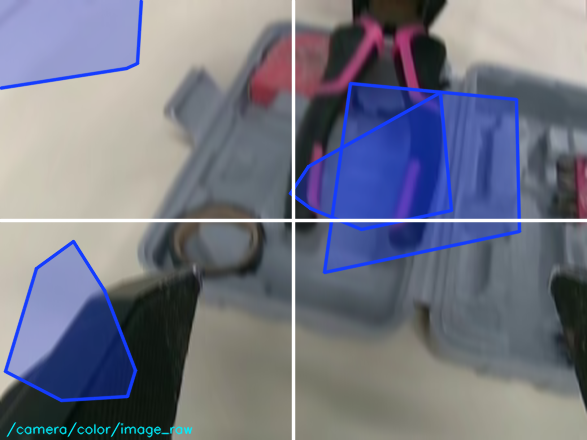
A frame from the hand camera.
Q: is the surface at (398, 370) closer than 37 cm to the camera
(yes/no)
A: Yes
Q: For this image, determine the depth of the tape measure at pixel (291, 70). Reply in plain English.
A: About 30.4 cm.
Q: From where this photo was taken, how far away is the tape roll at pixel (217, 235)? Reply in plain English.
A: It's 23.9 cm away.
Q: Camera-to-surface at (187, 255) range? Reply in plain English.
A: 23.2 cm from the camera.
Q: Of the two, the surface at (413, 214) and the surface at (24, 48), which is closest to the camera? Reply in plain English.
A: The surface at (413, 214) is nearer.
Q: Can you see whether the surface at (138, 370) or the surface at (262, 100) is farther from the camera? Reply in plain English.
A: The surface at (262, 100) is farther.
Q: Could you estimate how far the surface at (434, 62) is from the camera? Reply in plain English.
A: Looks like 21.5 cm.
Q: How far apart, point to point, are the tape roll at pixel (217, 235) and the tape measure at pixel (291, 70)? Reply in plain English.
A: The distance is about 11.9 cm.
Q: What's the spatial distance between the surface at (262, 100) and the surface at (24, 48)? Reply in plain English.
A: That's roughly 16.1 cm.
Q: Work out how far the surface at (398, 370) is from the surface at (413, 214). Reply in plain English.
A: Around 6.9 cm, point to point.
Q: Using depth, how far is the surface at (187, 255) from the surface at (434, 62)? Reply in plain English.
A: Roughly 13.5 cm in a straight line.
